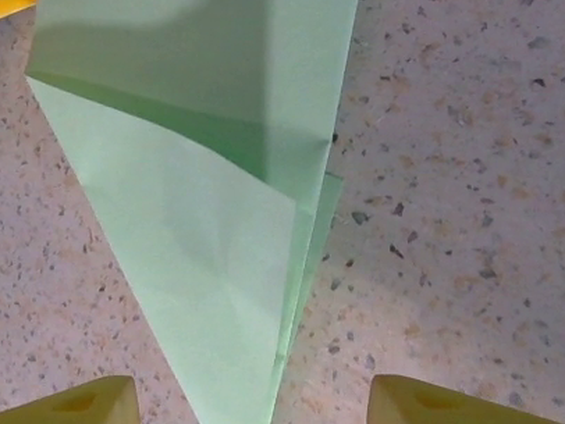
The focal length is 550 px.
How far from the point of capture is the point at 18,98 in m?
0.198

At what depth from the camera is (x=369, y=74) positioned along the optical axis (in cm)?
13.5

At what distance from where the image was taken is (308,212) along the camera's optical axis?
0.463 feet

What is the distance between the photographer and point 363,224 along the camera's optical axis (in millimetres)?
137

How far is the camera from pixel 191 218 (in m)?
0.154

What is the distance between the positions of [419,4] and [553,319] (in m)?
0.076

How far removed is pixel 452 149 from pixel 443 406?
6.5 centimetres

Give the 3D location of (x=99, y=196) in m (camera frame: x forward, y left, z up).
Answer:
(0.169, 0.058, 0.005)

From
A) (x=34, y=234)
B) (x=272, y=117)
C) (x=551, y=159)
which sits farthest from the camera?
(x=34, y=234)

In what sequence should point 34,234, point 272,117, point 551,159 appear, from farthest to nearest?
point 34,234 → point 272,117 → point 551,159

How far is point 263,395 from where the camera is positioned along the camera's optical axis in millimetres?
152

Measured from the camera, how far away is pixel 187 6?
0.478 feet

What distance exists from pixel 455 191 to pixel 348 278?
34mm

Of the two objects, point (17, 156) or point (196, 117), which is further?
point (17, 156)

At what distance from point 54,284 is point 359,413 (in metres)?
0.117

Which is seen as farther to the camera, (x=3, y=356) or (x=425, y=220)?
(x=3, y=356)

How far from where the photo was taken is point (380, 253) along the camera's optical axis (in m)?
0.136

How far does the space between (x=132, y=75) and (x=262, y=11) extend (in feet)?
0.137

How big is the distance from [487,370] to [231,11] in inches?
4.26

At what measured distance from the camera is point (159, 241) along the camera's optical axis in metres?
0.162

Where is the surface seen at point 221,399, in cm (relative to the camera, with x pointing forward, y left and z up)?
(15.9, 1.8, -5.5)

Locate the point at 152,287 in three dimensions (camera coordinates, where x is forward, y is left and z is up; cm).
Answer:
(16.7, 4.0, -2.3)
